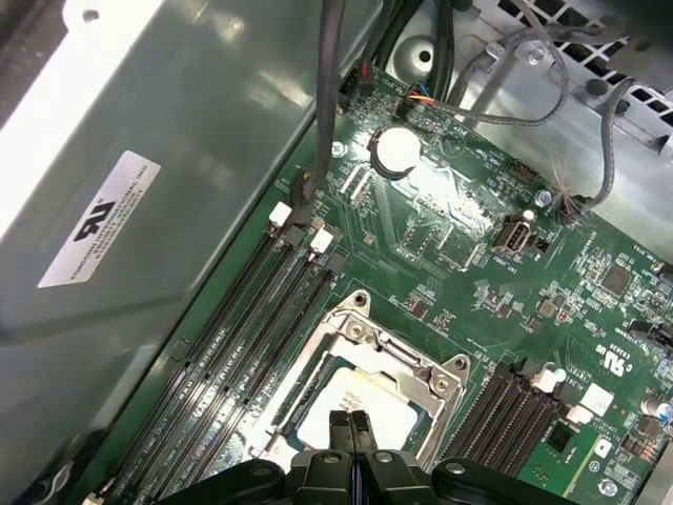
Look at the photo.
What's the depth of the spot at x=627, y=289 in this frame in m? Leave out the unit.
0.199

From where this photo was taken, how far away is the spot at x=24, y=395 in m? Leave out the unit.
0.098

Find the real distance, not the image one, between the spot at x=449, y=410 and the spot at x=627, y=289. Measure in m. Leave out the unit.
0.105

